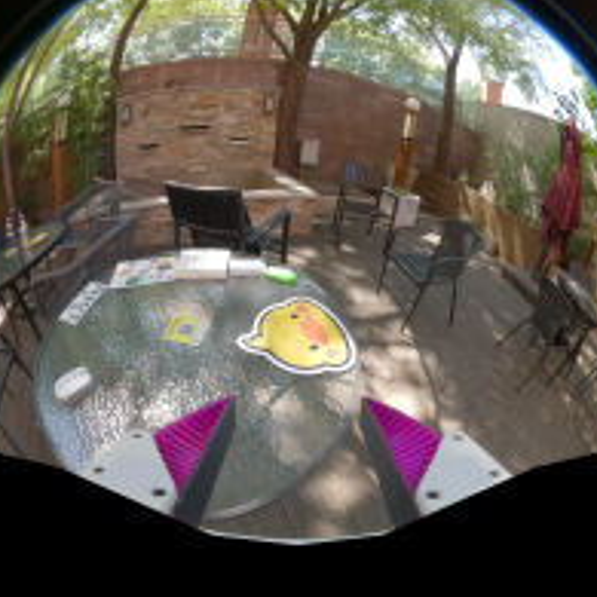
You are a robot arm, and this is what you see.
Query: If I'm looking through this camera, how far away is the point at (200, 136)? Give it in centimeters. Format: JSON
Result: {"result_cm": 334.7}
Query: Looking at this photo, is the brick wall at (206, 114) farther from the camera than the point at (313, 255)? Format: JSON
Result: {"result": true}
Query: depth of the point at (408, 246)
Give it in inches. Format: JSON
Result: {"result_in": 122.2}
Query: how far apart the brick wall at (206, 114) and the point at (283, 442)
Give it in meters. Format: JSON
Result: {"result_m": 4.321}
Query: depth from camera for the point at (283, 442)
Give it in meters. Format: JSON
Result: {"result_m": 0.377}
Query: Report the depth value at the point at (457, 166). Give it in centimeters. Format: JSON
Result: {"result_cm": 508.7}
